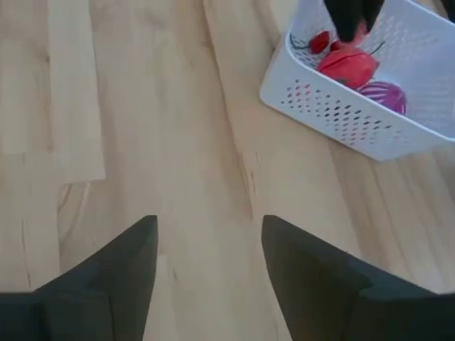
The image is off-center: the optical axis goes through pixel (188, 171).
- How far and in which direction is the toy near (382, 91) from the gripper's fingertips? Give it as x, y, z in centimetres using camera axes x forward, y left, z up.
= 22.2, -20.5, 10.7
